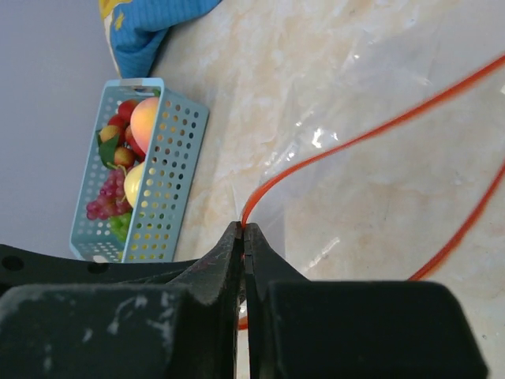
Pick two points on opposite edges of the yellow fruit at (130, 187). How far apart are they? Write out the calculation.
Real span ≈ 5.1 cm
Edge pixels: (128, 201), (135, 165)
Span in pixels = √((135 − 128)² + (201 − 165)²) = 37 px
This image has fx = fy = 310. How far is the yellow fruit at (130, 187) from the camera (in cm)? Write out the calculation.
Distance from the camera = focal length × real span / span in pixels = 310 × 5.1 / 37 = 42.7 cm
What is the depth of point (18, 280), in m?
0.119
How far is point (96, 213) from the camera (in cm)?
49.8
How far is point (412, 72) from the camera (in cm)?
26.5
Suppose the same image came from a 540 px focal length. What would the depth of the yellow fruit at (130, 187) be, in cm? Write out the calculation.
Distance from the camera = focal length × real span / span in pixels = 540 × 5.1 / 37 = 74.4 cm
